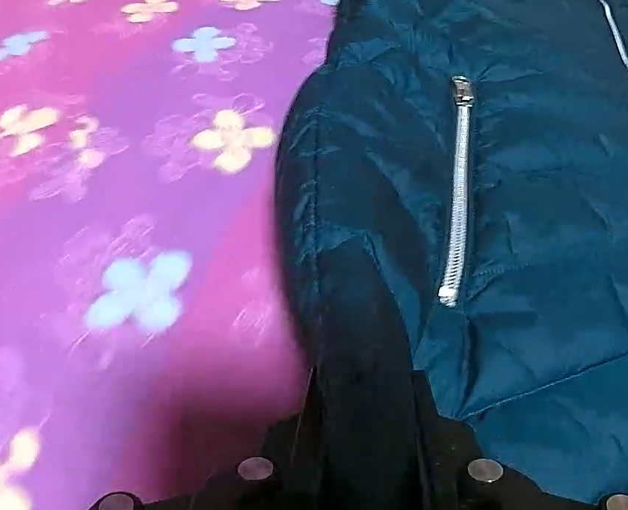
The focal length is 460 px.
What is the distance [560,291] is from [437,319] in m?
0.063

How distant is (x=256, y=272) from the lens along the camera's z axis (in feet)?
0.659

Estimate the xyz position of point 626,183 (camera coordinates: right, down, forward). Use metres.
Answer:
(0.188, -0.047, 0.228)

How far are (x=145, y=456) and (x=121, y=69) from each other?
23.1cm

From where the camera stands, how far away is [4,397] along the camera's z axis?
0.154 meters

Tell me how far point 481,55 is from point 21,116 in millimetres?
300

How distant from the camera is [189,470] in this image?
0.504 ft

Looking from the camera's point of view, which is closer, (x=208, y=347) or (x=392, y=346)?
(x=392, y=346)

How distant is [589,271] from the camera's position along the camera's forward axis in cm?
18.4

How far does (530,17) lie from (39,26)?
406 millimetres

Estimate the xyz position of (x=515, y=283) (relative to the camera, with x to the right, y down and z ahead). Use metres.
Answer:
(0.083, 0.011, 0.175)

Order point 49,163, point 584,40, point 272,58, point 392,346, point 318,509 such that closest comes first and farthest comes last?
point 318,509 → point 392,346 → point 49,163 → point 272,58 → point 584,40

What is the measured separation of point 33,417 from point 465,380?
17.1 centimetres

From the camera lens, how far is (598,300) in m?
0.172

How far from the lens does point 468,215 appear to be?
0.628 ft

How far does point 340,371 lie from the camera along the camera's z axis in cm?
11.6

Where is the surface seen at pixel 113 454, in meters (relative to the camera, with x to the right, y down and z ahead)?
(-0.079, 0.075, 0.152)

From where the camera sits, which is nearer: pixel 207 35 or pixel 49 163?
pixel 49 163

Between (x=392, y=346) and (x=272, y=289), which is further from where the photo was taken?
(x=272, y=289)

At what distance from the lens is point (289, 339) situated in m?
0.187

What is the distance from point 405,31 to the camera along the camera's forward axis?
0.261 meters

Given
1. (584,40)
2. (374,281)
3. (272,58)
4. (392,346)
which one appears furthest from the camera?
(584,40)

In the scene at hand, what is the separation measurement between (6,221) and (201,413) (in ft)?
0.467
